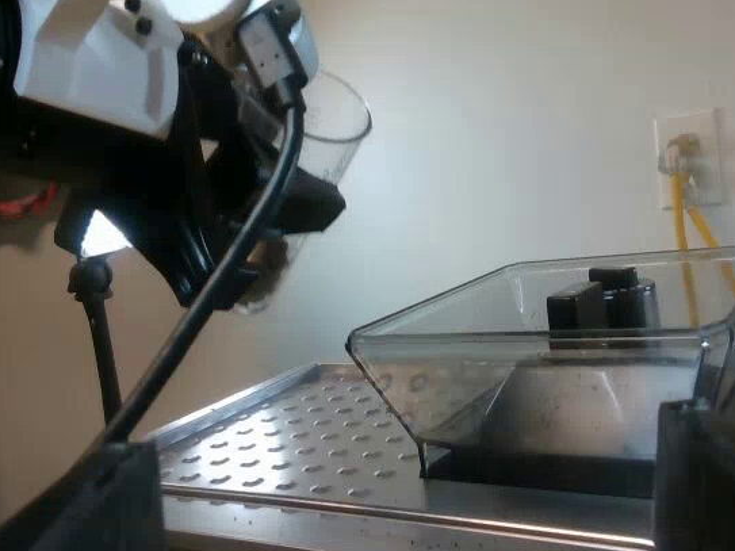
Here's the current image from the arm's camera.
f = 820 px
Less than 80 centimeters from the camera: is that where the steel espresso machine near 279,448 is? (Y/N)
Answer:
Y
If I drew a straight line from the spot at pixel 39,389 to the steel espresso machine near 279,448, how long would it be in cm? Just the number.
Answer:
151.1
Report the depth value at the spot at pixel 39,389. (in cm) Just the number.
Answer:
174.2
